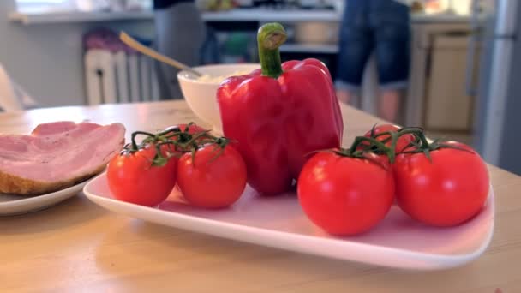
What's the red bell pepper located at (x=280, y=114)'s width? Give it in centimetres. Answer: roughly 8.9 cm
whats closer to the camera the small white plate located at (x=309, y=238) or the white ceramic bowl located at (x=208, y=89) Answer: the small white plate
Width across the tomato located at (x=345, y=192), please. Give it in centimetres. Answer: roughly 6.2 cm
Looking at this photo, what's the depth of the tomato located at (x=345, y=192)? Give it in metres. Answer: roughly 0.518 m
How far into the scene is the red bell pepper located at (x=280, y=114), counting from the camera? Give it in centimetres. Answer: roughly 59.9 cm
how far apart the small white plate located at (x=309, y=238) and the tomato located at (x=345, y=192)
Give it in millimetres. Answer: roughly 38 mm
